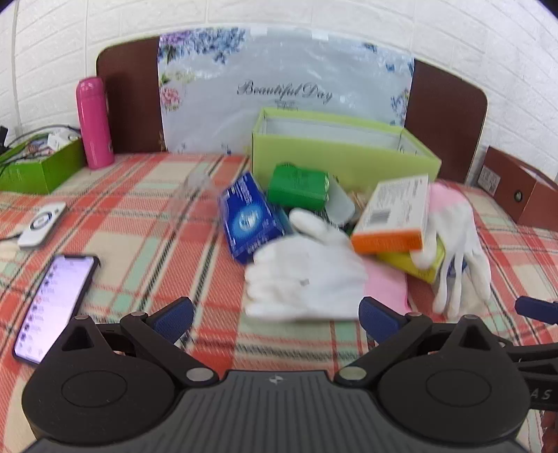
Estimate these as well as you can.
Input: What distance is pixel (330, 174) from the camera at in inches?
Output: ~13.5 in.
Input: Would you say pixel (352, 161) or pixel (397, 323) is farther from the camera?
Output: Pixel (352, 161).
Input: how far away is pixel (128, 39) from the camera in this shot
Report lengths in inches.
Output: ~13.8 in.
Input: Report the point-to-point distance between pixel (451, 286) and pixel (128, 39). Report lengths in inches.
Output: ~26.5 in.
